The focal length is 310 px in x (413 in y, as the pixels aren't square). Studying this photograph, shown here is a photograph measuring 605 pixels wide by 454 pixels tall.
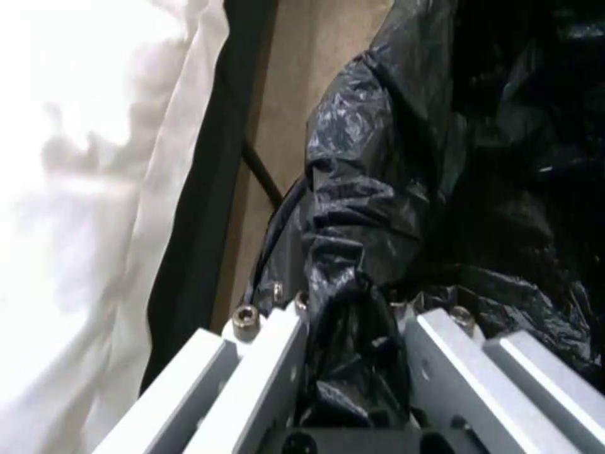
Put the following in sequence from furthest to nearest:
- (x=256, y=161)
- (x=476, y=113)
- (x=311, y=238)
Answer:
(x=256, y=161) → (x=476, y=113) → (x=311, y=238)

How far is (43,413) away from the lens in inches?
6.20

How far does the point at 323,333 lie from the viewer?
94mm

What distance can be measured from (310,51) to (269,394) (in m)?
0.883

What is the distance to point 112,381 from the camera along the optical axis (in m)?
0.199

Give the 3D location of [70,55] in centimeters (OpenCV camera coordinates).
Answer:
(-14.9, -8.2, 19.7)

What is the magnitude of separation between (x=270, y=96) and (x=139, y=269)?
2.244 feet

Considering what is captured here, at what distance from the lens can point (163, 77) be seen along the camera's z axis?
26.7 cm

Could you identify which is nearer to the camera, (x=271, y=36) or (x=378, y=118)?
(x=378, y=118)

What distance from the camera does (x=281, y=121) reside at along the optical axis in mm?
787

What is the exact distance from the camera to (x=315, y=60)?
32.75 inches

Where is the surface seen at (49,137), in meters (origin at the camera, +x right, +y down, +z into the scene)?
(-0.150, -0.039, 0.181)

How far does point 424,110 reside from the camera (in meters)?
0.129

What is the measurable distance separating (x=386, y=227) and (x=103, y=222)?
0.617ft

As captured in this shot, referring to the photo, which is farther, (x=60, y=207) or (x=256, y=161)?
(x=256, y=161)

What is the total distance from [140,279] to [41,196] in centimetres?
7.9

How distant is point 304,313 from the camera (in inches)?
3.76

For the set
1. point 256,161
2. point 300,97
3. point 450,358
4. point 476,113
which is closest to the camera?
point 450,358

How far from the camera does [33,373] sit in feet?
0.507

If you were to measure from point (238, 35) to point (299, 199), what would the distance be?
465 millimetres

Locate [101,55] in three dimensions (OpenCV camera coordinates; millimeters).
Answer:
(-141, -90, 215)

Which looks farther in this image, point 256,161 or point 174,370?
point 256,161

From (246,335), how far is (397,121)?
0.091m
